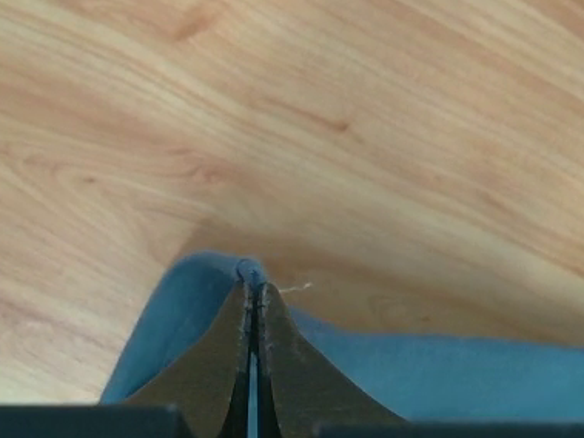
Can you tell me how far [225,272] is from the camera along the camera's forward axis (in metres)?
0.20

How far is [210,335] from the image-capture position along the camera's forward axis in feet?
0.36

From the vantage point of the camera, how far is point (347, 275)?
20.6 cm

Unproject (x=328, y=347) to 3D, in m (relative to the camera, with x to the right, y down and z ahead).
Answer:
(0.012, 0.043, 0.203)

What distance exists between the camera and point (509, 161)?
215 millimetres

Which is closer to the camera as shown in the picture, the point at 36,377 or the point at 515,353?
the point at 36,377

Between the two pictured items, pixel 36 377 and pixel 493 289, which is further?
pixel 493 289

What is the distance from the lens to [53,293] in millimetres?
191

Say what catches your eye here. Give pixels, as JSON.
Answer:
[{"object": "cloth", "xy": [204, 313]}]

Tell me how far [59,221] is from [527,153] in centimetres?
16.2

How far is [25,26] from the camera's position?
0.621 ft

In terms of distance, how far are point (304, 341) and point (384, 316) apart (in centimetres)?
10.5

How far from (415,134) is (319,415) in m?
0.15

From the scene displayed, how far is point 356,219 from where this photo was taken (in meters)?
0.21

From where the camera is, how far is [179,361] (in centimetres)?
9.6

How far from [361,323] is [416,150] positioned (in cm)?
6.2

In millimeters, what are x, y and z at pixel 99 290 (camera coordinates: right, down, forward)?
(-63, 23, 193)
